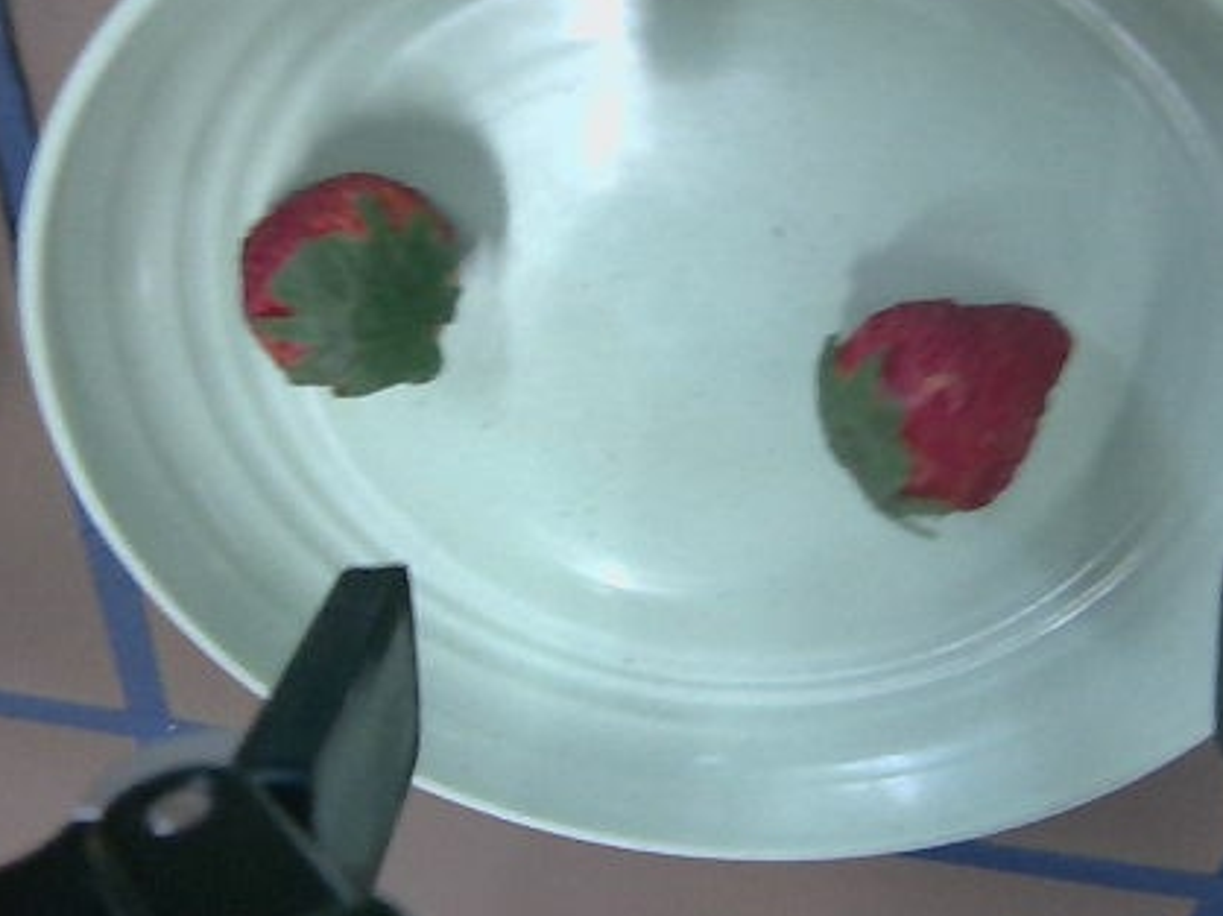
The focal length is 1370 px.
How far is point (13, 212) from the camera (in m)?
0.220
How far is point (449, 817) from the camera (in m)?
0.309
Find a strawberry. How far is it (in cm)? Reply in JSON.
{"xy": [931, 393], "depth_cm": 19.2}
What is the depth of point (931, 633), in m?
0.239
